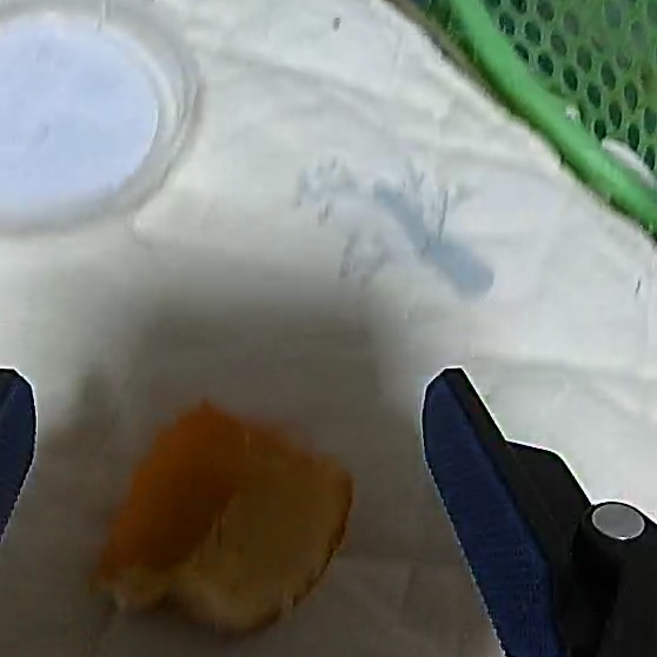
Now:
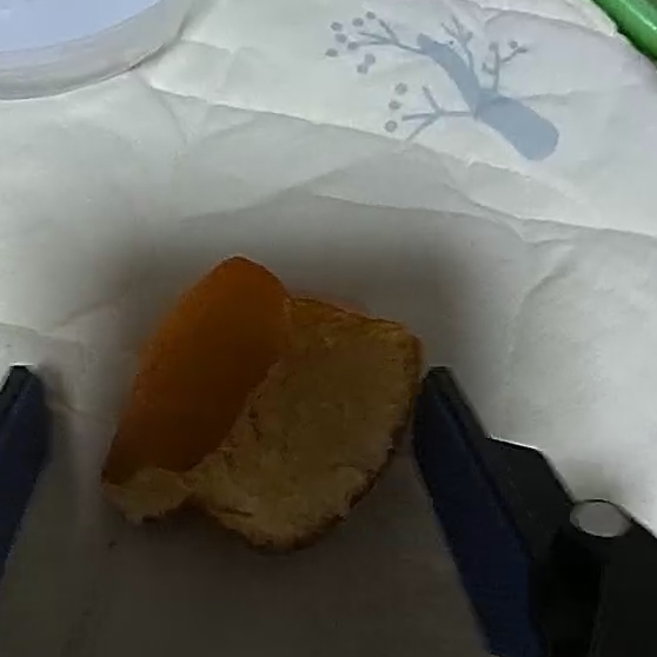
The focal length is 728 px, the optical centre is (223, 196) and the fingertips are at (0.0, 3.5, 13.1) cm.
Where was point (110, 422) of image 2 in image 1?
[102, 529]
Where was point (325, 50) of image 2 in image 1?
[291, 197]
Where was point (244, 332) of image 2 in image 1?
[210, 465]
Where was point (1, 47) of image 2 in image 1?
[8, 190]
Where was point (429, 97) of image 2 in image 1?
[379, 242]
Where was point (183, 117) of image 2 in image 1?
[164, 262]
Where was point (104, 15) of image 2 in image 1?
[97, 165]
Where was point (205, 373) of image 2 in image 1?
[181, 501]
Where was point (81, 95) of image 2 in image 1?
[78, 240]
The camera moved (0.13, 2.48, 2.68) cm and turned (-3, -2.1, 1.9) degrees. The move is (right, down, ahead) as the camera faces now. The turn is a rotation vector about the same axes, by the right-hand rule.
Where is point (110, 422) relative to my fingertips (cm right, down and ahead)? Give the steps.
Same point in image 1: (102, 529)
Lens distortion: too large to triangulate
Depth ~ 12.0 cm
Right of the camera ~ -2.0 cm
Down from the camera ~ 3.9 cm
Offset = (right, down, depth) - fingertips = (-2.0, 3.9, 12.0) - (0.0, 3.5, 13.1) = (-2.0, 0.4, -1.1) cm
Between the fingers? yes
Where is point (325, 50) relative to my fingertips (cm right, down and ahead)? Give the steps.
Same point in image 1: (291, 197)
Lens distortion: small
Without the rotation = (291, 197) rotated by (3, 2.1, -1.9) degrees = (317, 156)
Disparity in y = 156 - 50 = 106 px
Pixels from centre = 156 - 196 = -40 px
Depth = (focal length * move down - pixels from centre * move ahead) / disparity = (728 * 2.48 - (-40) * 2.68) / 106 = (1805.44 - (-107.2)) / 106 = 1912.64 / 106 = 18.0 cm
Right of the camera = (x - centre x) * depth / focal length = (325 - 223) * 18.0 / 728 = 2.5 cm
Down from the camera = (y - centre y) * depth / focal length = (50 - 196) * 18.0 / 728 = -3.6 cm
Offset = (right, down, depth) - fingertips = (2.5, -3.6, 18.0) - (0.0, 3.5, 13.1) = (2.5, -7.1, 4.9) cm
Between the fingers? no
